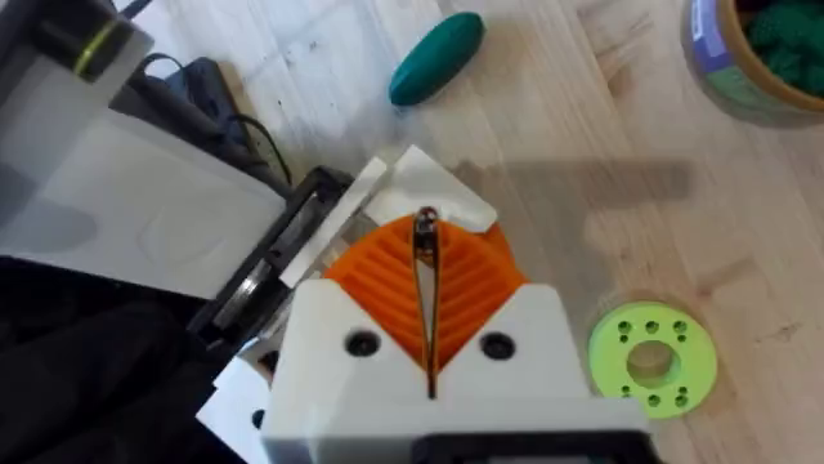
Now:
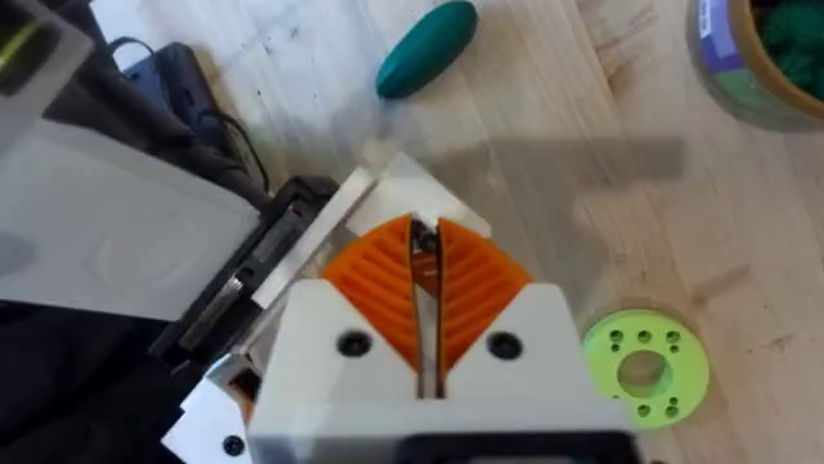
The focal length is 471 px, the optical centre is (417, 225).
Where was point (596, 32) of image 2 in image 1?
[596, 39]
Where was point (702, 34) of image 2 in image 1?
[694, 37]
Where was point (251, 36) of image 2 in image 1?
[273, 50]
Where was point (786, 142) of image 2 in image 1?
[781, 137]
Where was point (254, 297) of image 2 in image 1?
[281, 277]
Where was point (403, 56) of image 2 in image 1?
[415, 64]
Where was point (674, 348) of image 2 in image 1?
[681, 338]
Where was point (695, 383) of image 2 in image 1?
[704, 372]
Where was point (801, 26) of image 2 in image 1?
[787, 26]
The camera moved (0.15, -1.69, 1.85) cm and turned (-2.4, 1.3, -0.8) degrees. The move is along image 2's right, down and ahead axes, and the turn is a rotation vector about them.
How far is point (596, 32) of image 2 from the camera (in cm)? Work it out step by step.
In image 1: (596, 39)
Lens distortion: small
Corrected for the turn = (596, 39) rotated by (2.4, -1.3, 0.8) degrees = (590, 20)
Shift in y = 20 − 32 = -12 px
Pixels from centre = 20 − 225 = -205 px
Depth = (focal length × move down − pixels from centre × move ahead) / shift = (471 × (-1.69) − (-205) × 1.85) / (-12) = (-795.99 − (-379.25)) / (-12) = -416.74 / (-12) = 34.7 cm
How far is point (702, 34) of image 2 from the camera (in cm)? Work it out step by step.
In image 1: (694, 37)
Lens distortion: small
Corrected for the turn = (694, 37) rotated by (2.4, -1.3, 0.8) degrees = (687, 20)
Shift in x = 687 − 702 = -15 px
Pixels from centre = 687 − 417 = 270 px
Depth = (focal length × move right − pixels from centre × move ahead) / shift = (471 × 0.15 − 270 × 1.85) / (-15) = (70.65 − 499.5) / (-15) = -428.85 / (-15) = 28.6 cm
